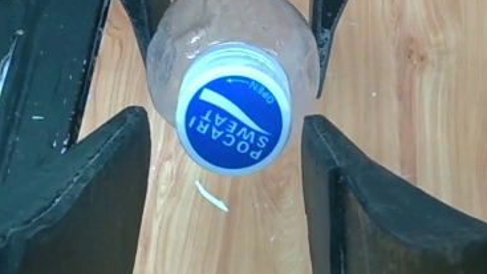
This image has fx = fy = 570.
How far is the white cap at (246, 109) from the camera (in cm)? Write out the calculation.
Actual size ~ 2.8 cm
Endpoints: (177, 109), (291, 109)
Size in pixels = 291 - 177 = 114 px
Distance from the camera = focal length * actual size / size in pixels = 570 * 2.8 / 114 = 14.0 cm
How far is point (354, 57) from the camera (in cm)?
49.7
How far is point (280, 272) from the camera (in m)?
0.416
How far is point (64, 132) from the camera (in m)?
0.452
